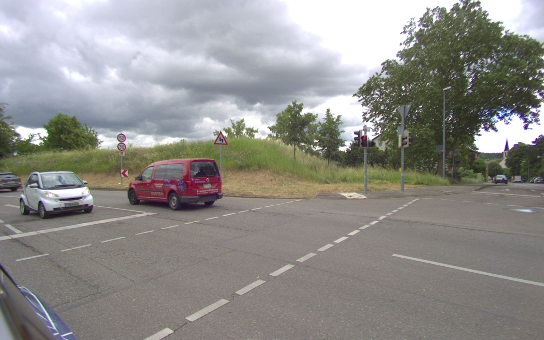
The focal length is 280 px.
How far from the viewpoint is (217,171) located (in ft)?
32.6

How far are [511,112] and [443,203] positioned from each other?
92.2 feet

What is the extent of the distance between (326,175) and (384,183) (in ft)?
11.8

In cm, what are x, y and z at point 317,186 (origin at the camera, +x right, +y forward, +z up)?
(303, 1725, -100)

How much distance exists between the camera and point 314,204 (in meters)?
11.0

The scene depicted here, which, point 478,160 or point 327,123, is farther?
point 478,160

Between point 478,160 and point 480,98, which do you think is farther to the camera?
point 478,160

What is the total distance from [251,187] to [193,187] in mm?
6313

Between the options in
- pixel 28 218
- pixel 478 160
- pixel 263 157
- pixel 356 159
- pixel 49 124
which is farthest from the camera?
pixel 478 160

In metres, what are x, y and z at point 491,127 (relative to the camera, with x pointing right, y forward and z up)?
(25.54, 32.27, 4.62)

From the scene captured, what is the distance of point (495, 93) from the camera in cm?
2528

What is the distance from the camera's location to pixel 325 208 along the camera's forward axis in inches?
387

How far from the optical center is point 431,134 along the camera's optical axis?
25843mm

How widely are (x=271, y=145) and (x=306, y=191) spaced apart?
31.5 ft

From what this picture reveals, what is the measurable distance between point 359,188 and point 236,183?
8010mm

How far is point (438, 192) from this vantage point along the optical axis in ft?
46.9

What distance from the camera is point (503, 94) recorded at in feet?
78.4

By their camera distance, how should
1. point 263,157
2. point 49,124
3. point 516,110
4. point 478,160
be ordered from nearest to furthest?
point 263,157 < point 516,110 < point 49,124 < point 478,160

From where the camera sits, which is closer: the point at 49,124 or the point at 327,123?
the point at 327,123

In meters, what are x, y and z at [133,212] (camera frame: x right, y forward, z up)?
(-4.61, 9.68, -1.43)

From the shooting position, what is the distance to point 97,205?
457 inches

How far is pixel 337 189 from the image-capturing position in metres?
15.1

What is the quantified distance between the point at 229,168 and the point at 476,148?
3961cm
